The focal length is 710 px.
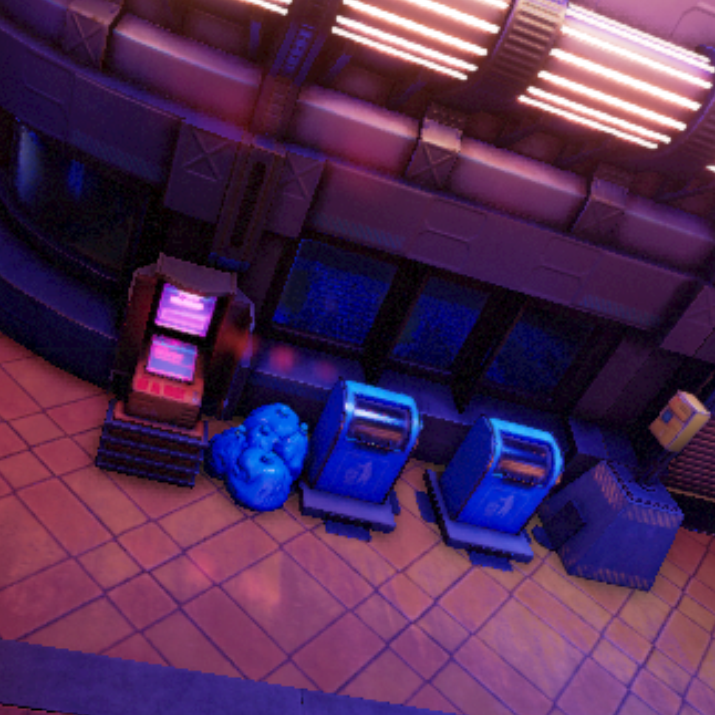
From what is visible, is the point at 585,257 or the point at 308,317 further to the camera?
the point at 308,317

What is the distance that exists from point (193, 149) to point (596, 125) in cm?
344

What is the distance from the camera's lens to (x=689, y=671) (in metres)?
7.45

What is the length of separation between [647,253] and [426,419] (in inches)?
112

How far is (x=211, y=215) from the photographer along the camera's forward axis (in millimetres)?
6524

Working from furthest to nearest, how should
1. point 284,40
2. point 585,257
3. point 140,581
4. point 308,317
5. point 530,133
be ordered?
point 308,317 → point 585,257 → point 530,133 → point 284,40 → point 140,581

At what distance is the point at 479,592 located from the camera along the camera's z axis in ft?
23.6

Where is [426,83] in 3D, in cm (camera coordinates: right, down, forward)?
(50, -222, 638)

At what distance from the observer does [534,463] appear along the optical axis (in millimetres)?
7697

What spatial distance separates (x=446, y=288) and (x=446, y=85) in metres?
2.38

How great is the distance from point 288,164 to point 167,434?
2.69m

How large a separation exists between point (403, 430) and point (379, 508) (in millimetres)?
926

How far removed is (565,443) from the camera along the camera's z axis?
9174 mm

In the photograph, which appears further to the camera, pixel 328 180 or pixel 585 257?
pixel 585 257

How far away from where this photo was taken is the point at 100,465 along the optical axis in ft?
20.9

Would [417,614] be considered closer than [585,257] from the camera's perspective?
Yes

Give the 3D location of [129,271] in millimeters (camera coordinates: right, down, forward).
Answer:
(-2342, -853, 7087)

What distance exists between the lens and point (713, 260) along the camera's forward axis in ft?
27.0

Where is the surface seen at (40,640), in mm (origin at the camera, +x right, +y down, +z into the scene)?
(-2322, 2080, 4693)

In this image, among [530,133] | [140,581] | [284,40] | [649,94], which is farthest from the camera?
[530,133]

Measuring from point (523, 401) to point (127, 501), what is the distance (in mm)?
5210

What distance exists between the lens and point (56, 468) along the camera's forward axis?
6231 millimetres

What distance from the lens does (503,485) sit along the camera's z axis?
302 inches
